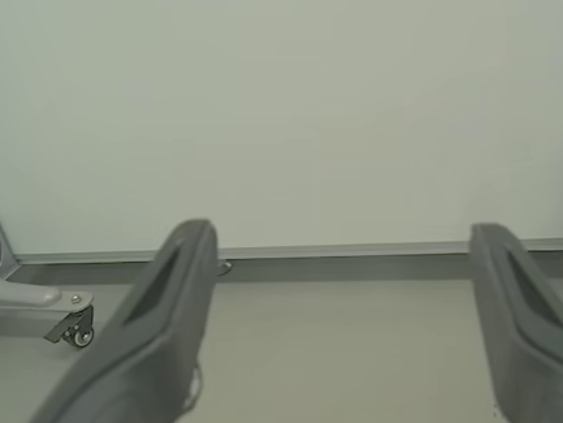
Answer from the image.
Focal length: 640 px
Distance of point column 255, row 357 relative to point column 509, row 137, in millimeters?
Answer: 452 mm
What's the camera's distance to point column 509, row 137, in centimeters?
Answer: 80.6 cm, roughly.
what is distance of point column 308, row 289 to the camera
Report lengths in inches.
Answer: Its depth is about 39.5 in.
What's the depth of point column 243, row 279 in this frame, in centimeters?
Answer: About 107.1 cm.
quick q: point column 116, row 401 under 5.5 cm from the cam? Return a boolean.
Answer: false
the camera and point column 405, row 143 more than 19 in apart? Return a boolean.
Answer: true
